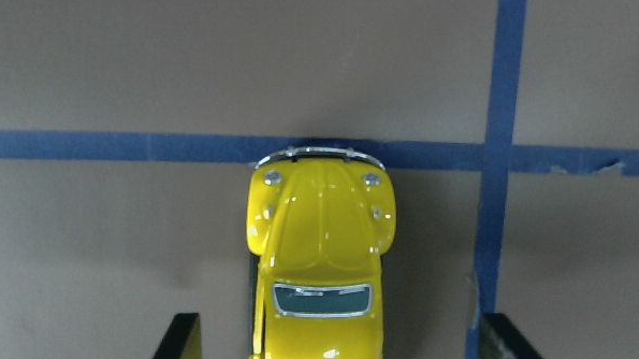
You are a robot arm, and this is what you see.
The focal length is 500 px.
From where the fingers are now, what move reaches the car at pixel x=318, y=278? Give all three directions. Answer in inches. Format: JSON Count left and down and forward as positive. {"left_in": 0.2, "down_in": -0.8, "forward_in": -0.4}
